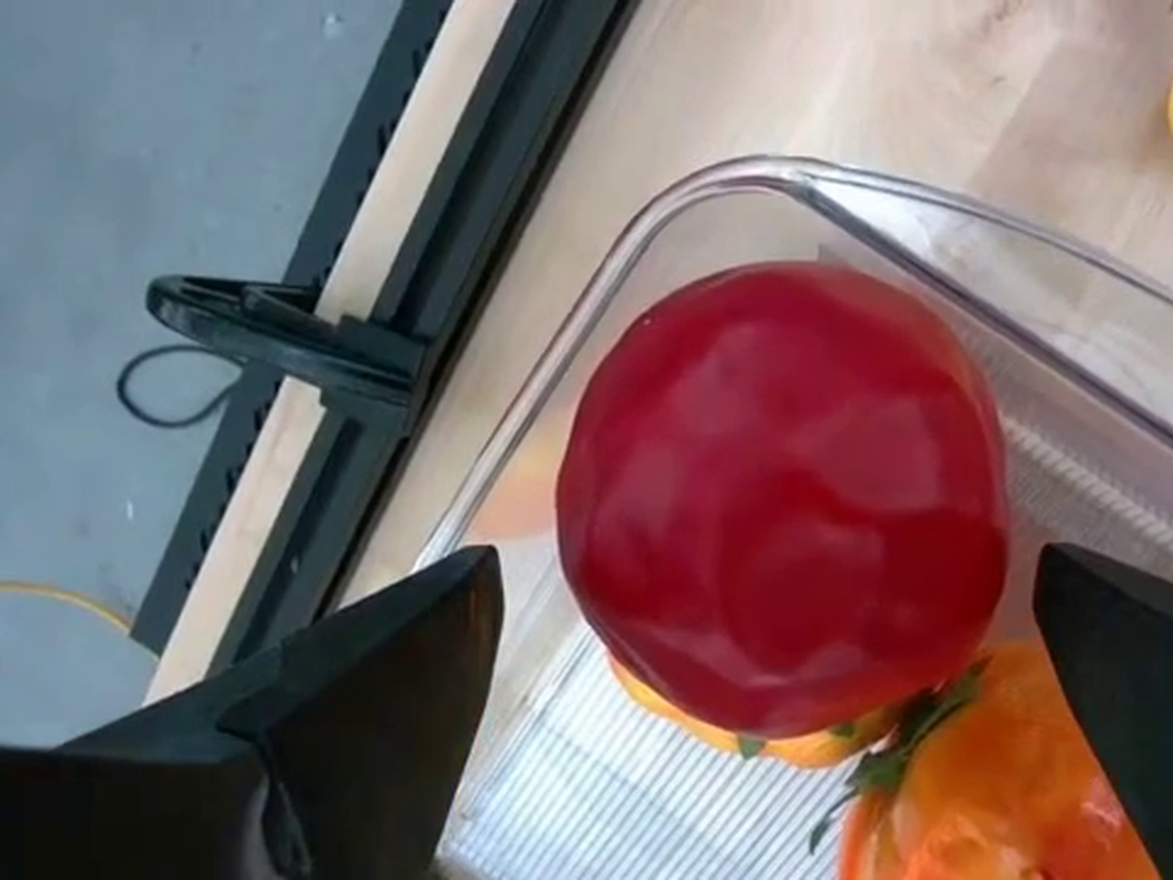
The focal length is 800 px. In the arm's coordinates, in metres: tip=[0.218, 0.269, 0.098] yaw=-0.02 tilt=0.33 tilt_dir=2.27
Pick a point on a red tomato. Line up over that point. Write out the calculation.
Red tomato: at (790, 502)
Going straight down, the gripper lands at: (770, 586)
Offset right in the image ≈ 0.004 m
Offset up in the image ≈ 0.014 m
Image right, in the arm's axes = (cos(yaw), sin(yaw)) = (cos(-0.02), sin(-0.02)) = (1.000, -0.020)
Image up, in the arm's axes = (-sin(yaw), cos(yaw)) = (0.020, 1.000)
Move = offset right × image right + offset up × image up = 0.004 × (1.000, -0.020) + 0.014 × (0.020, 1.000) = (0.004, 0.014) m
New position = tip + move = (0.218, 0.269) + (0.004, 0.014) = (0.222, 0.283) m
Distance to move = √(0.004² + 0.014²) = 0.015 m
Already lined up (within 0.02 m)? 0.015 < 0.02, so yes
